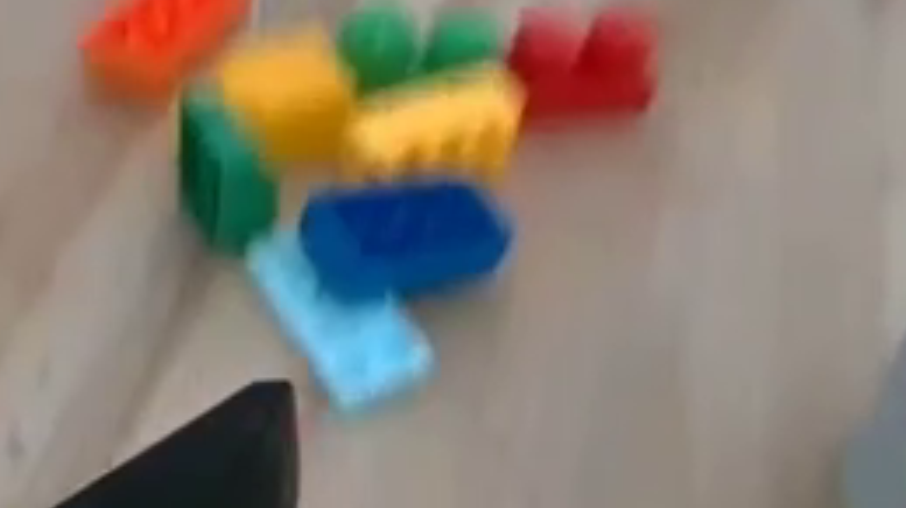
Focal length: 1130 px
- The blue brick near x=400, y=236 is how far from the camera?
- 359 millimeters
- Checking: how far is the blue brick near x=400, y=236 from the green brick near x=229, y=190?
- 55 millimeters
- The blue brick near x=400, y=236 width?
- 36 millimeters
- The blue brick near x=400, y=236 length?
- 66 millimeters
- Given the orange brick near x=166, y=22 and the green brick near x=229, y=190, return the one farther from the camera.
- the orange brick
